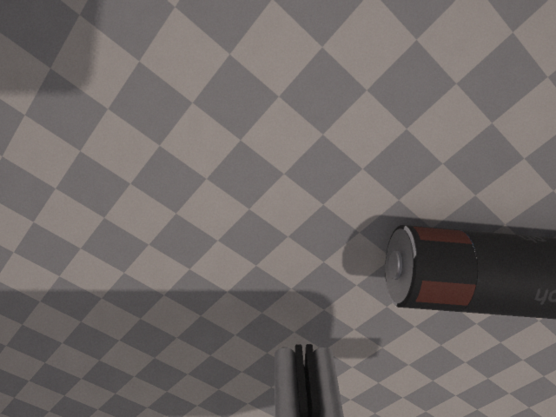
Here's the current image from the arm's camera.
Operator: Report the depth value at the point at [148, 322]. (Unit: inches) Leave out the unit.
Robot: 5.1
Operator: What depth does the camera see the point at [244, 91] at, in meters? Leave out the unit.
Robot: 0.090
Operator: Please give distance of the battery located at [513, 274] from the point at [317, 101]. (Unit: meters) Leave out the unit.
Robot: 0.061
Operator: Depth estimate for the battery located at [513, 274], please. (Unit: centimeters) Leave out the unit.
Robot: 9.5
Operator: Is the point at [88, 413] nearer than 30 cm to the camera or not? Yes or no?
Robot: Yes
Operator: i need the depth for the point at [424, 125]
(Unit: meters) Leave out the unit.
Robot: 0.095
